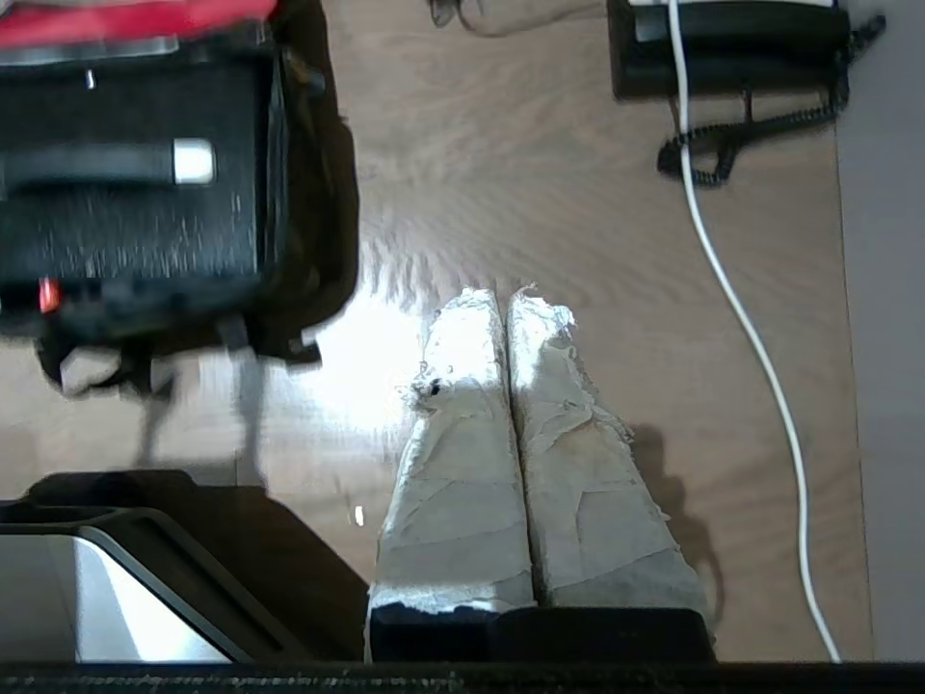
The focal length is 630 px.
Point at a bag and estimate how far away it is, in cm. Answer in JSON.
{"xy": [113, 220], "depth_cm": 47.9}
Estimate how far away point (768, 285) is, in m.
0.603
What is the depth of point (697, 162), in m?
0.607
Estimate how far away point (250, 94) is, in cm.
48.6
